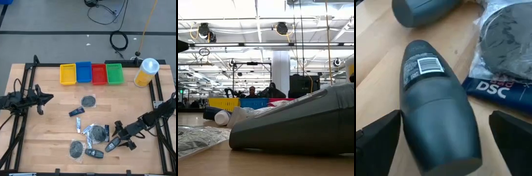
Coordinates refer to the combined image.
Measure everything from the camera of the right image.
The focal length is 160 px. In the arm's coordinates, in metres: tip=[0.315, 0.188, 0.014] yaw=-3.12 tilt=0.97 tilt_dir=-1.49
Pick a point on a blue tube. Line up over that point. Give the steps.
Blue tube: at (526, 98)
Going straight down, the gripper lands at: (444, 116)
Error right in the picture ≈ 0.057 m
Error up in the picture ≈ 0.011 m
Picture right, in the arm's axes = (cos(yaw), sin(yaw)) = (cos(-3.12), sin(-3.12)) = (-1.000, -0.022)
Picture up, in the arm's axes = (-sin(yaw), cos(yaw)) = (0.022, -1.000)
Move = error right × picture right + error up × picture up = 0.057 × (-1.000, -0.022) + 0.011 × (0.022, -1.000) = (-0.057, -0.012) m
Goal = tip + move = (0.315, 0.188) + (-0.057, -0.012) = (0.258, 0.176) m
Length of the move = √((-0.057)² + (-0.012)²) = 0.058 m
Lined up before the move (within 0.02 m)? 0.058 ≥ 0.02, so no
